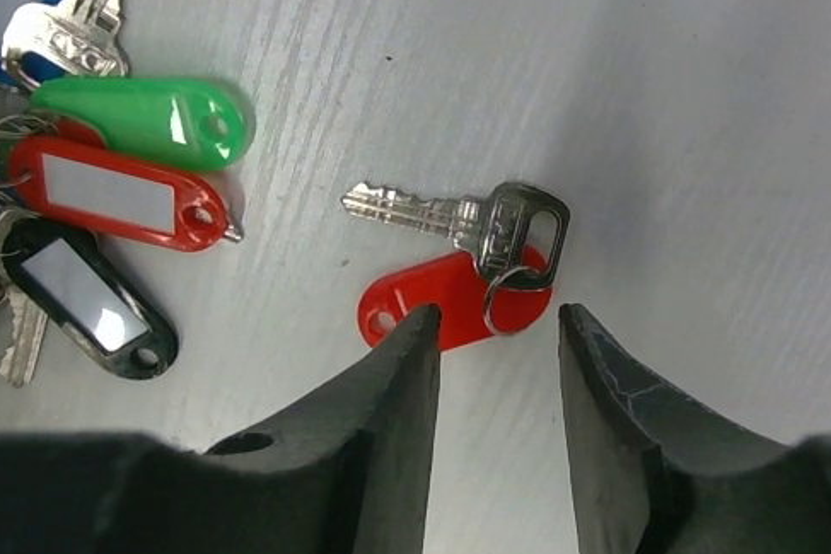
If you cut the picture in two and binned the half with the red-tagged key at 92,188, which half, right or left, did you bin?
Left.
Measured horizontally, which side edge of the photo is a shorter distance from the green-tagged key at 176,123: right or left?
Left.
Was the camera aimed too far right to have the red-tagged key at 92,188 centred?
Yes.
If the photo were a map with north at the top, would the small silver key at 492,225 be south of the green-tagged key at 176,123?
Yes.
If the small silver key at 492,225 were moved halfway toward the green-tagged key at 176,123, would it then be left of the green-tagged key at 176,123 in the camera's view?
No.
